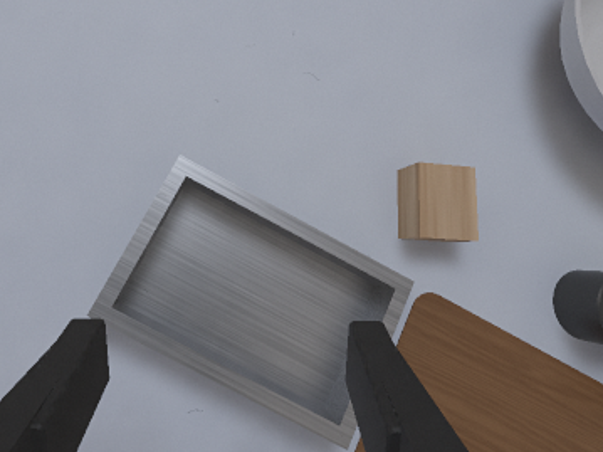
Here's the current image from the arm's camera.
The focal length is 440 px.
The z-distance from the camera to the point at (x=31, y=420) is 0.078 m.
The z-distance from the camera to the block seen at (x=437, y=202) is 0.233 m.
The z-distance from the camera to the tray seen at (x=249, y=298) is 0.225 m.
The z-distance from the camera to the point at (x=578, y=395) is 0.273 m.
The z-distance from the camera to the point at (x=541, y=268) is 0.274 m.
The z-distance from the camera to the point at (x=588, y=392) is 0.275 m.
